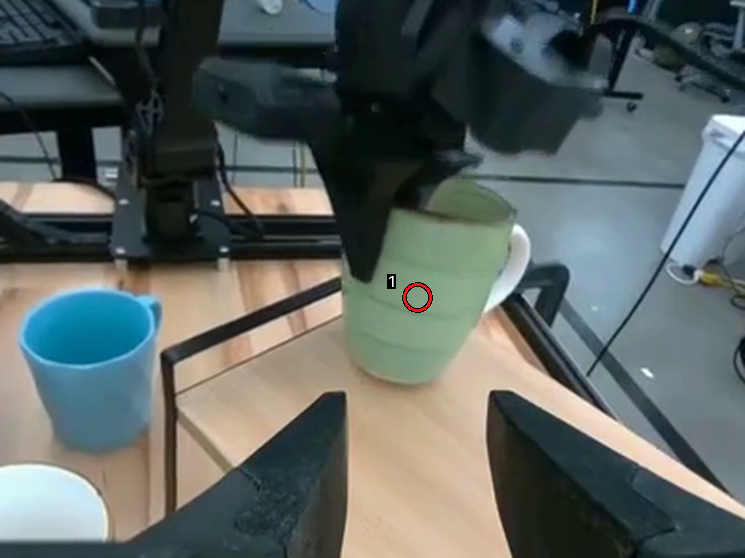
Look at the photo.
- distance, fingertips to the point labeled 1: 20.6 cm
